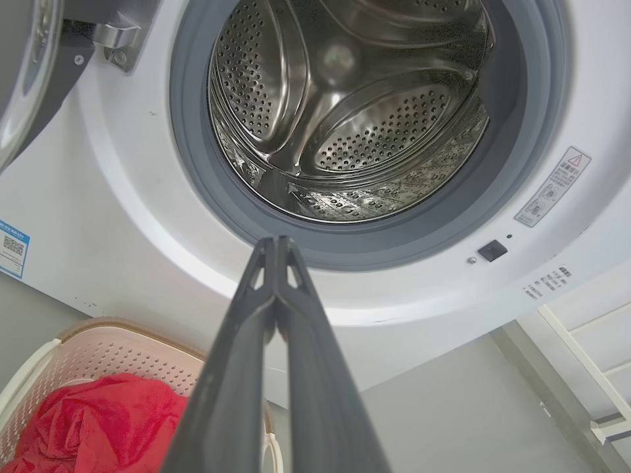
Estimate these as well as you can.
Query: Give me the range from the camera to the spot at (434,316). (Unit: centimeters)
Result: 42.1 centimeters.
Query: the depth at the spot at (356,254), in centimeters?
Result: 39.3 centimeters.
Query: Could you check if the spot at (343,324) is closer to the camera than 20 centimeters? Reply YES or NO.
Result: NO.
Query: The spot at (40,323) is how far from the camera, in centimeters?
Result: 44.5 centimeters.
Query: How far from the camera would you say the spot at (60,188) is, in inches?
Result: 13.0 inches.
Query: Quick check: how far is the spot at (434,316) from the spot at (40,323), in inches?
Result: 21.9 inches.
